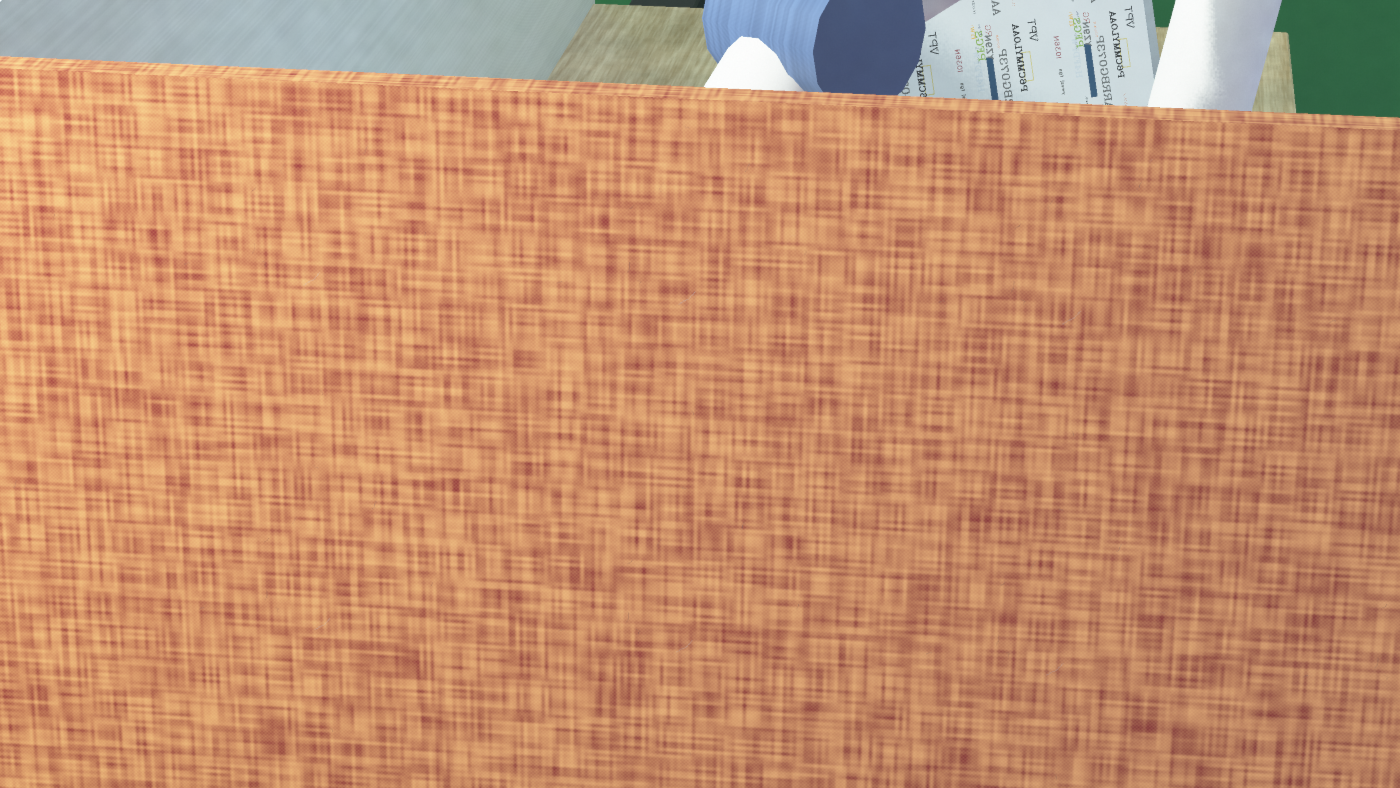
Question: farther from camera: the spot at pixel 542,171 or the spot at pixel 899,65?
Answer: spot at pixel 899,65

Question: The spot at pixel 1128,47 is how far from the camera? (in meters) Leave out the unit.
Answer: 3.00

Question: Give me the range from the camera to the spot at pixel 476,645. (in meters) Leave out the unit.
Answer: 1.74

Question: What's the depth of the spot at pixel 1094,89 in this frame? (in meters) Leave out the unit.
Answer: 2.99

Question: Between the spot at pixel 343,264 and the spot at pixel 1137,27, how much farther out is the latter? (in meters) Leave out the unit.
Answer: 1.33

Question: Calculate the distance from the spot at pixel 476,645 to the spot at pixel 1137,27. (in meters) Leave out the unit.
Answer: 1.42

